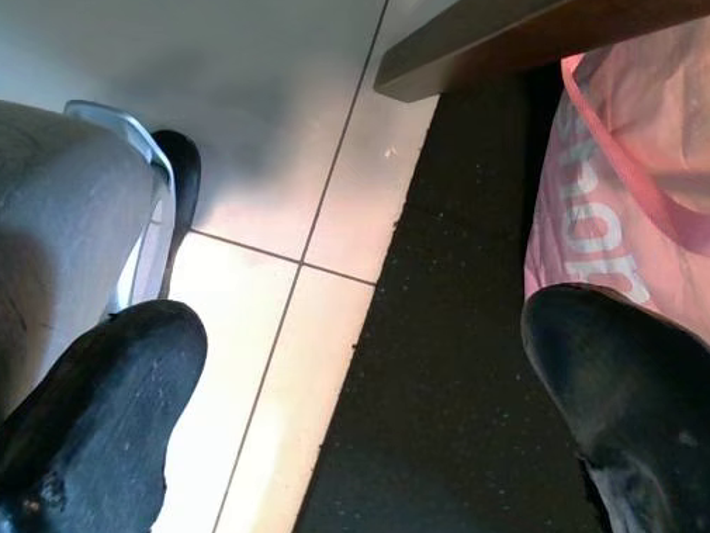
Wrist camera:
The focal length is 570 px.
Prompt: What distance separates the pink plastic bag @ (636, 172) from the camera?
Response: 33.0 centimeters.

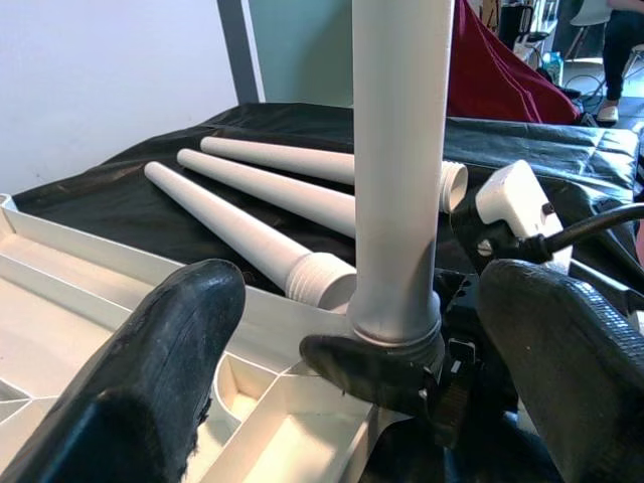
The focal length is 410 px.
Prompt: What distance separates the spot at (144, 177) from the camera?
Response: 55.5 centimeters.

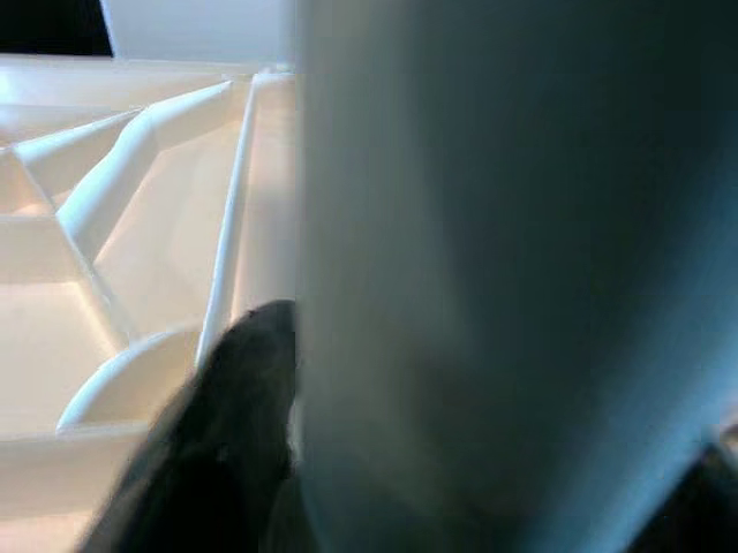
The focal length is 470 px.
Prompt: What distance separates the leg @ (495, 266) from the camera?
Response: 6.3 centimeters.

